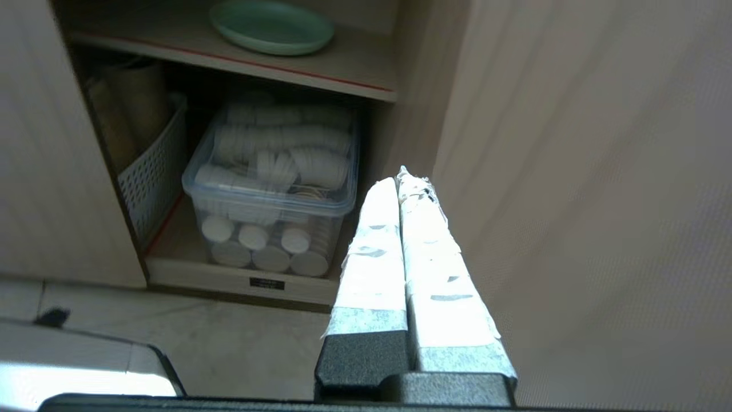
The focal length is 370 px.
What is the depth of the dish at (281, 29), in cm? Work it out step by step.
True size ≈ 19.5 cm
Edge pixels: (209, 17), (332, 38)
Size in the image = √((332 - 209)² + (38 - 17)²) = 125 px
Distance from the camera = focal length · true size / size in the image = 370 · 19.5 / 125 = 57.7 cm
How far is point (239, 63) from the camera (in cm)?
53.4
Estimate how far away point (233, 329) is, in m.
0.758
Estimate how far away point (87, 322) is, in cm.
71.0
